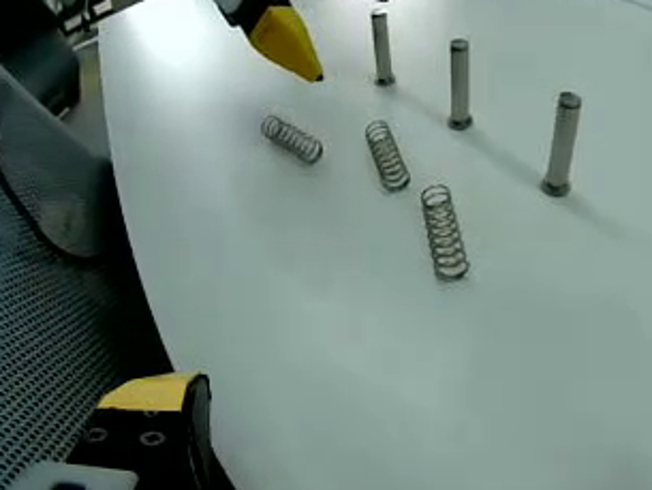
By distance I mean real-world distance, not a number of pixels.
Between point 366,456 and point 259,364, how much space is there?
0.198 ft

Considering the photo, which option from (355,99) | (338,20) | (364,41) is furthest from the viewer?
(338,20)

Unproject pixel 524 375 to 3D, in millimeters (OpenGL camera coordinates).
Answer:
(74, -54, -162)

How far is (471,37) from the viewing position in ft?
1.180

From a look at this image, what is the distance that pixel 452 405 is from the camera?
0.162 metres

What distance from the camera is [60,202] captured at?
0.887 ft

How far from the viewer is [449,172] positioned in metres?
0.248

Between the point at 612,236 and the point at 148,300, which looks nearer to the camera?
the point at 612,236

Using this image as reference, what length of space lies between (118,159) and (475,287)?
0.279 metres

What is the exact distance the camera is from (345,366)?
18.4 centimetres

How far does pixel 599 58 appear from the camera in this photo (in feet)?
1.001

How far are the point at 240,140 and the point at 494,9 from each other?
0.302m

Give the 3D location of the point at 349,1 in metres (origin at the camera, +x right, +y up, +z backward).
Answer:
(0.016, 0.280, -0.475)

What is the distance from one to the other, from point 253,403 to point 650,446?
0.155 m

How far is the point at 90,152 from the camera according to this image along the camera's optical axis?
0.341 metres

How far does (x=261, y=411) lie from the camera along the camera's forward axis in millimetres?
178

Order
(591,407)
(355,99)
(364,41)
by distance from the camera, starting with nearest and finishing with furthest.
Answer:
(591,407) < (355,99) < (364,41)

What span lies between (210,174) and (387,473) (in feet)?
0.690

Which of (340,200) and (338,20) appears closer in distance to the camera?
(340,200)

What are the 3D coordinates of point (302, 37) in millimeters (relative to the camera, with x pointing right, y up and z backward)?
(-17, 112, -232)

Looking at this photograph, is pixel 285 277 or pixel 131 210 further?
pixel 131 210

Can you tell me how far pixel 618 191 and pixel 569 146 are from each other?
0.043m

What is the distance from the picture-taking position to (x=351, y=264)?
0.218 m
